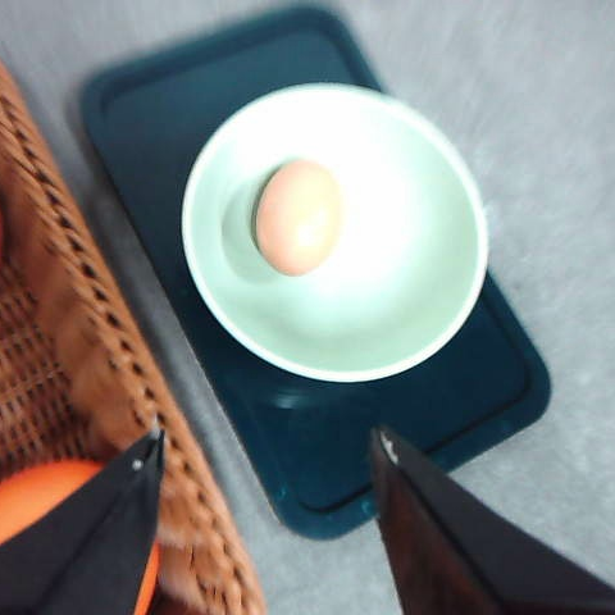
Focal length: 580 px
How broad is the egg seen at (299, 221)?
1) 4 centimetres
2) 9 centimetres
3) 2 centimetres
1

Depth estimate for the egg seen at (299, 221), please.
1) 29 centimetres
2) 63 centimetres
1

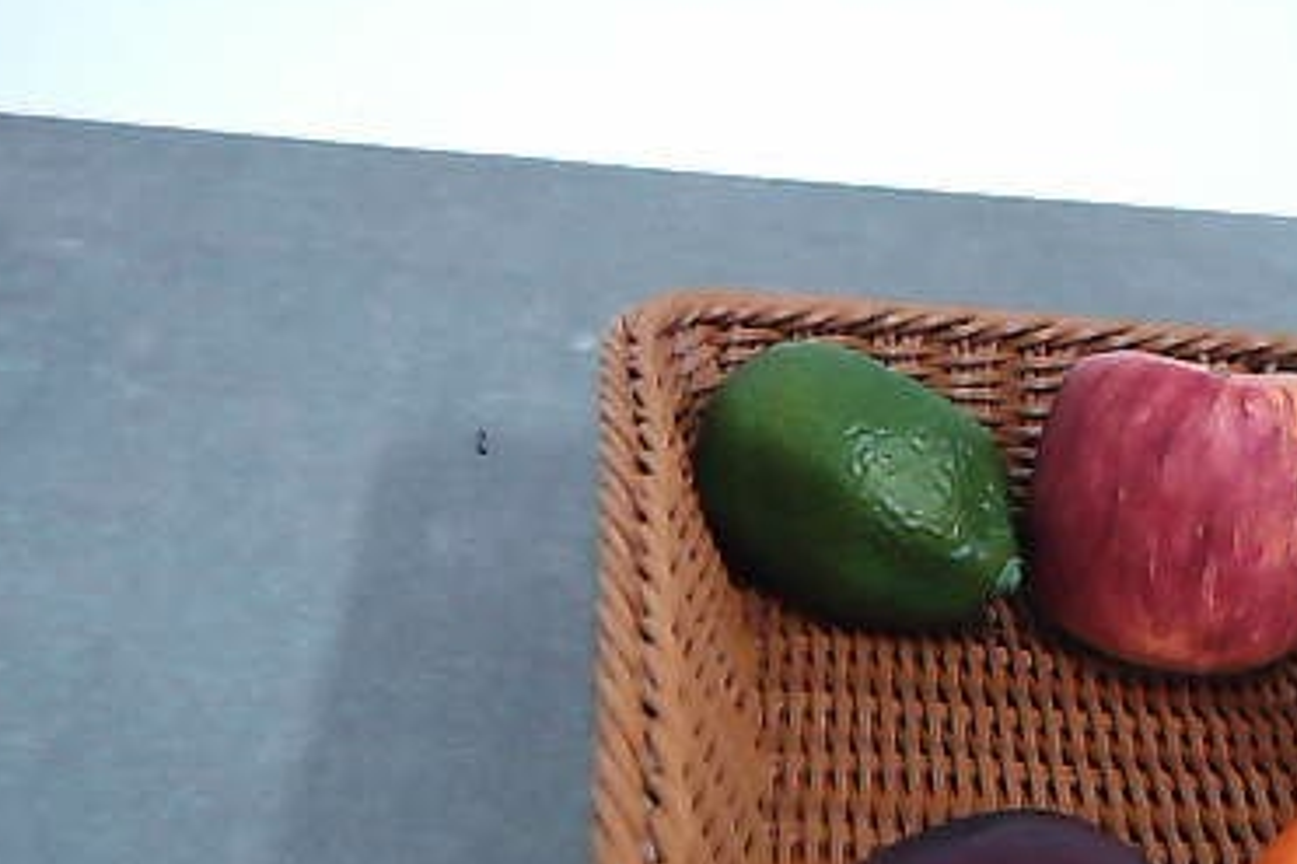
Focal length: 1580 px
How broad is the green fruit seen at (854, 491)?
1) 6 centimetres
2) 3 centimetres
1

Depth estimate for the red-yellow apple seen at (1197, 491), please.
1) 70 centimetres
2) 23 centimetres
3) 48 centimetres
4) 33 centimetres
4

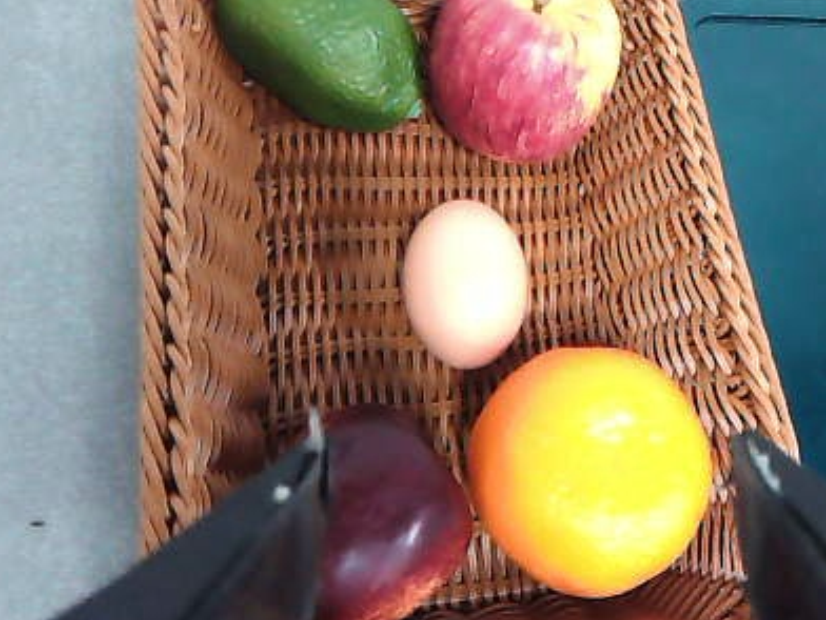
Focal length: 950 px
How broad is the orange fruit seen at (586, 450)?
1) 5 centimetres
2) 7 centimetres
2

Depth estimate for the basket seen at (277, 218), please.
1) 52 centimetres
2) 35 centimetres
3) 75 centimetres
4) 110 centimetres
2

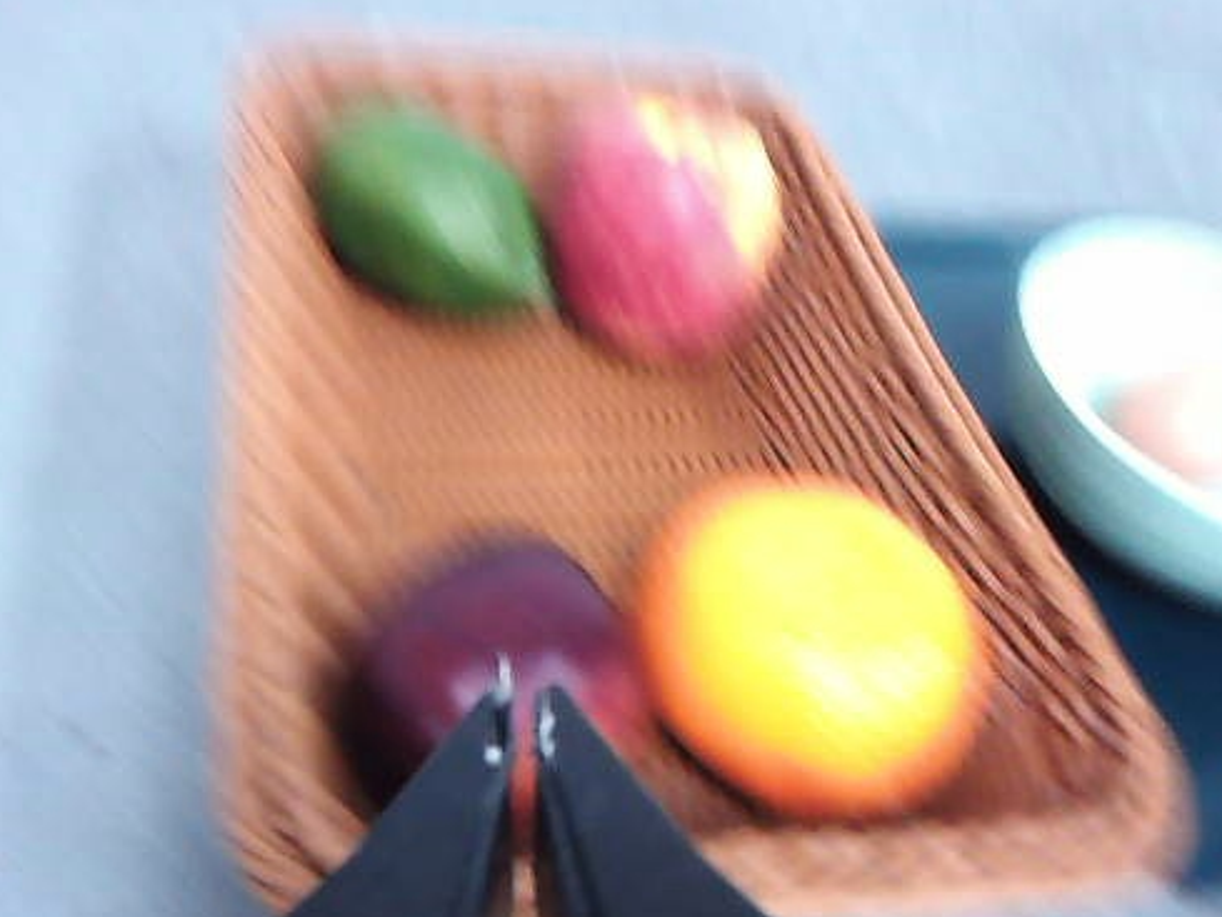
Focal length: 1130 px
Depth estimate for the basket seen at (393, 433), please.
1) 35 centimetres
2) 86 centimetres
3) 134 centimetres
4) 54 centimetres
1

